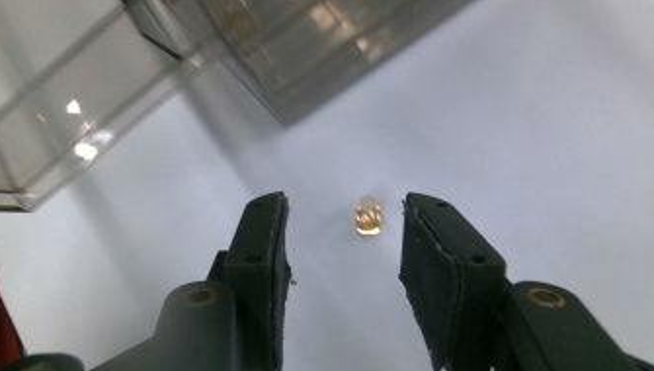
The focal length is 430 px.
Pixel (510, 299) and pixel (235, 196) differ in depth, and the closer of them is pixel (510, 299).
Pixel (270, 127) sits 7.2 inches from the camera.
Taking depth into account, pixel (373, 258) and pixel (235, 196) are 2.6 inches apart.
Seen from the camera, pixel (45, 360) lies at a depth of 2.2 inches.
